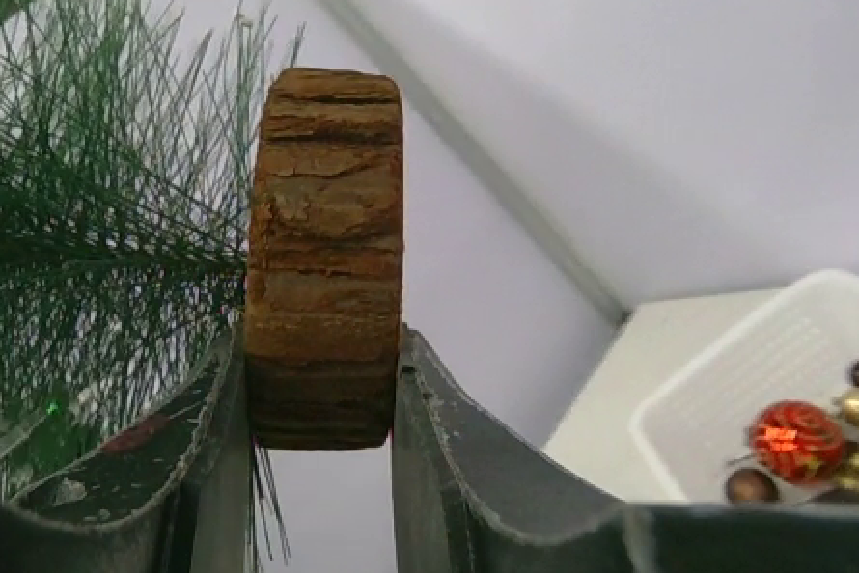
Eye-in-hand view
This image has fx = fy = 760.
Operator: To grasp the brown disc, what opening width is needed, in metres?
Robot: Probably around 0.025 m.
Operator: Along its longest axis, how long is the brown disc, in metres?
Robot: Roughly 0.068 m at its longest.
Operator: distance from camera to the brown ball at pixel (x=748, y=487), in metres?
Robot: The camera is 0.698 m from the brown ball at pixel (x=748, y=487).
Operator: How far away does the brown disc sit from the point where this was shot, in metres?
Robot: Approximately 0.124 m.
